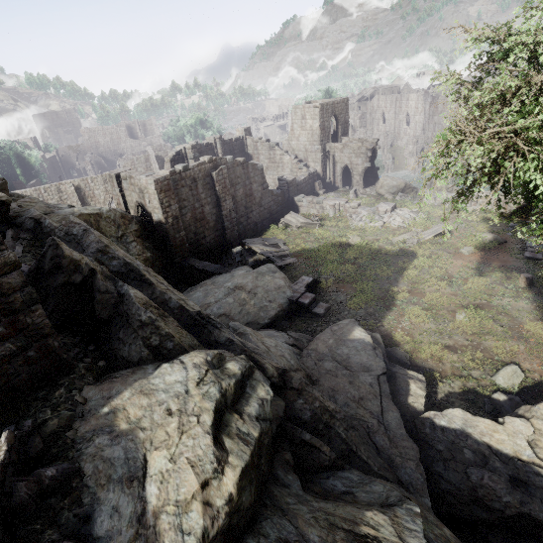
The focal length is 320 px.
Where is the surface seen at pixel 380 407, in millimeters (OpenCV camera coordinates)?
(3158, 3904, 9439)

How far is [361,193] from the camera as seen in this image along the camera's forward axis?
35292 mm

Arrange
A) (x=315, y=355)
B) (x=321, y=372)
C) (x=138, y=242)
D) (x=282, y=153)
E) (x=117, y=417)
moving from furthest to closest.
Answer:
(x=282, y=153), (x=138, y=242), (x=315, y=355), (x=321, y=372), (x=117, y=417)

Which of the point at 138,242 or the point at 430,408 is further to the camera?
the point at 138,242

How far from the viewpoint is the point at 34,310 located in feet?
17.1

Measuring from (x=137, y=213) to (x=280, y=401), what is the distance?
66.7 feet

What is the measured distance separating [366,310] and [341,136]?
99.6 ft

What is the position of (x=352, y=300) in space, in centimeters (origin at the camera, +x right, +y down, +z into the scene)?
(424, 149, 1685)

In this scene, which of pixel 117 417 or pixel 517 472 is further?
pixel 517 472

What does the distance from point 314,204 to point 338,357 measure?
21.2 m

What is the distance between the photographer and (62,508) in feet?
12.8

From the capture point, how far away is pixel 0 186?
67.9 feet

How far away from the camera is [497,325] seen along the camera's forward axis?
13.9 m

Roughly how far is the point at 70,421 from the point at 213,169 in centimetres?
2081

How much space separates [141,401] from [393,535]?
406 centimetres

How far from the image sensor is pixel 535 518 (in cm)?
704

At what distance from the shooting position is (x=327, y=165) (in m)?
37.6

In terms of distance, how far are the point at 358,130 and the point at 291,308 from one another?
244 ft

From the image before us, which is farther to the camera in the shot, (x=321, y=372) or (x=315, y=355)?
(x=315, y=355)

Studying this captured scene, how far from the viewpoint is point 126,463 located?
440 cm

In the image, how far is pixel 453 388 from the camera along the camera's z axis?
11.6 meters

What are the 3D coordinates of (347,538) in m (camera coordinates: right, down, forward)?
(0.98, 3.43, 4.31)

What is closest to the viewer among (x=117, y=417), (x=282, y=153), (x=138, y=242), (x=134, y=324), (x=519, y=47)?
(x=117, y=417)
